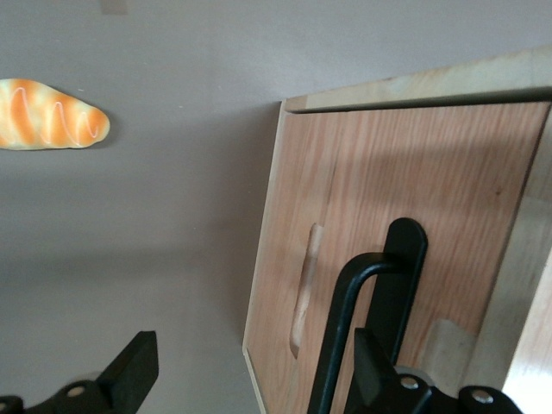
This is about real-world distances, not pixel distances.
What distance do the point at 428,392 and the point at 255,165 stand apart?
0.334 m

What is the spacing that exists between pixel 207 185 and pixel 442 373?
0.309 m

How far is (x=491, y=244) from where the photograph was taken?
0.130 metres

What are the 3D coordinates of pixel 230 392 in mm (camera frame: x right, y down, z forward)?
(-69, 259, 476)

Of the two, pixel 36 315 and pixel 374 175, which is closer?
pixel 374 175

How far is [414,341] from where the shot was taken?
165 millimetres

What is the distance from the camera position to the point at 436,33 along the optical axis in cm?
43.3

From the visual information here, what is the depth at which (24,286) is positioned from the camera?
1.182ft

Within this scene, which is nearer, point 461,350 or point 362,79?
point 461,350

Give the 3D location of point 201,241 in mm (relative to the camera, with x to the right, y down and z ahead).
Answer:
(-94, 35, 407)

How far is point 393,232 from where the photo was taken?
18.3 centimetres

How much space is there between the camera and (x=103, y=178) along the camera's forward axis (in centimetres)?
35.8

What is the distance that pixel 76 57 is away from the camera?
1.065 ft

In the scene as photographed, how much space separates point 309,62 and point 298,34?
33 mm

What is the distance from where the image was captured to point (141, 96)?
0.350 meters

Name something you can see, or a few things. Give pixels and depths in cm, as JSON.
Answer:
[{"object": "long shallow groove", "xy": [306, 289], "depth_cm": 29.0}, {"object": "black bar handle", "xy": [371, 320], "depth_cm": 19.3}, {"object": "top drawer", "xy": [415, 233], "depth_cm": 16.8}]

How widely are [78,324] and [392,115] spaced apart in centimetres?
40.3

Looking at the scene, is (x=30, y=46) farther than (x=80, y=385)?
Yes
